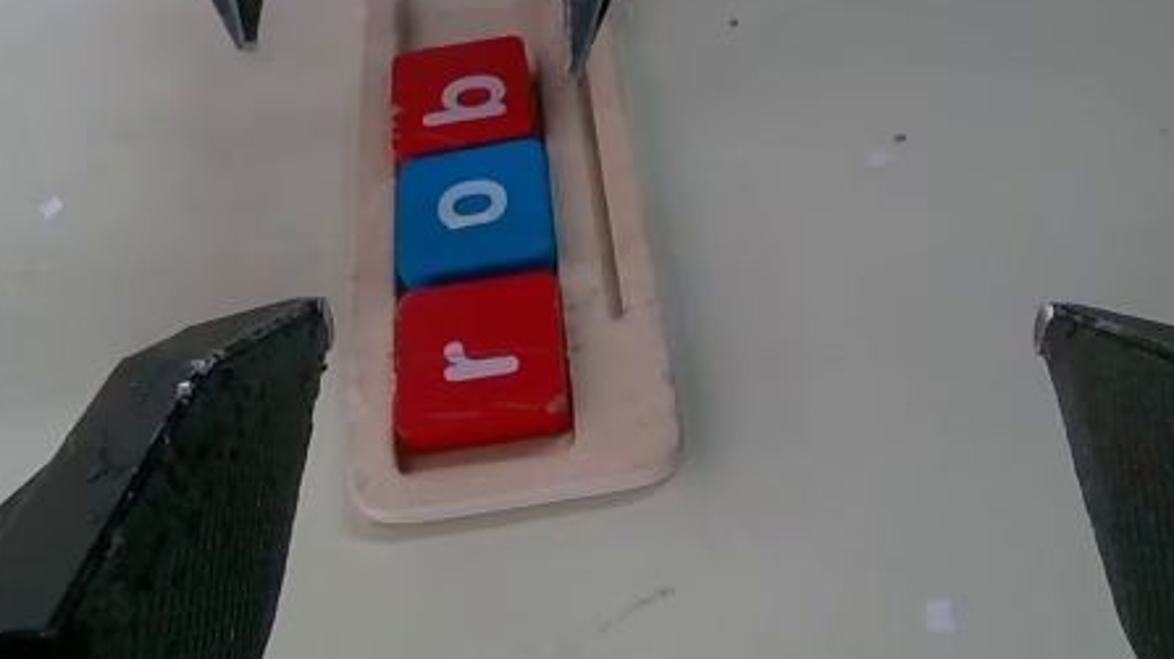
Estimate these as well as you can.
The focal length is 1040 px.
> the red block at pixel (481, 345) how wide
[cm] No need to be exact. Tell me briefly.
In reality, the red block at pixel (481, 345) is 3 centimeters wide.
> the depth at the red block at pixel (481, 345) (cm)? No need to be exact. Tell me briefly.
The distance from the camera to the red block at pixel (481, 345) is 18 centimeters.
